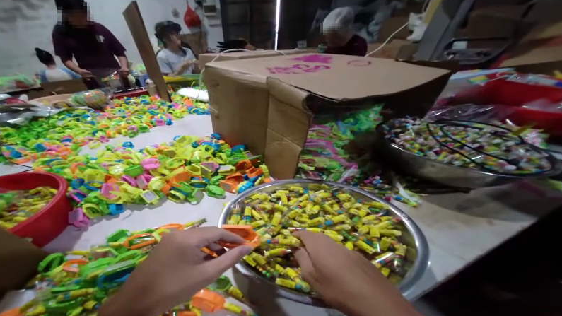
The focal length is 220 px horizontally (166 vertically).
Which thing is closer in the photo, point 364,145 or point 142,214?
point 142,214

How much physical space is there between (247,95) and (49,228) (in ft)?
2.197

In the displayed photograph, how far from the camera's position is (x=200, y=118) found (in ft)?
4.228

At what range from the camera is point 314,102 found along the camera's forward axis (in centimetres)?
71.4

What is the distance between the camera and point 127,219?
1.564 ft

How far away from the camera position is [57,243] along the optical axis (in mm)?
386

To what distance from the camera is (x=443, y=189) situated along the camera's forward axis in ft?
2.191

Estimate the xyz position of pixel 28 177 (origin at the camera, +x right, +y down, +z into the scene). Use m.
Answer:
(-0.695, 0.058, 0.479)

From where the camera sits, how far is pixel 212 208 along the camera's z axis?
54.3 centimetres

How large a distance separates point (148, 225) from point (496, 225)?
775 mm

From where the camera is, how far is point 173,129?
111.7 centimetres

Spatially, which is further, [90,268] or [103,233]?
[103,233]

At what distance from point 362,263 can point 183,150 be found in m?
0.610

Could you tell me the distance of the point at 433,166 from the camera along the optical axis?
59.9 cm

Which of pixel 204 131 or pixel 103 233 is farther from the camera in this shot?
pixel 204 131

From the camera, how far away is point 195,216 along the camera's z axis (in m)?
0.503

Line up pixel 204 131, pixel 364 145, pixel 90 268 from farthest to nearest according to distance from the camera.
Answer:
pixel 204 131, pixel 364 145, pixel 90 268

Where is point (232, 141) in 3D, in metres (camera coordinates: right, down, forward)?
(-0.174, -0.079, 0.796)

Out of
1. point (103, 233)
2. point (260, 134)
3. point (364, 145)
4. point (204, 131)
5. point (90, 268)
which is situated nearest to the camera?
point (90, 268)

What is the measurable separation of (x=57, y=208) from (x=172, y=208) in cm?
26.7

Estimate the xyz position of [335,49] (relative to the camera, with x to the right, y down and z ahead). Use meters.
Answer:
(0.345, -0.983, 1.914)

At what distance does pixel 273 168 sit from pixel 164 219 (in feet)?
1.184

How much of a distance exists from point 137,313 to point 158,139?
101.2cm
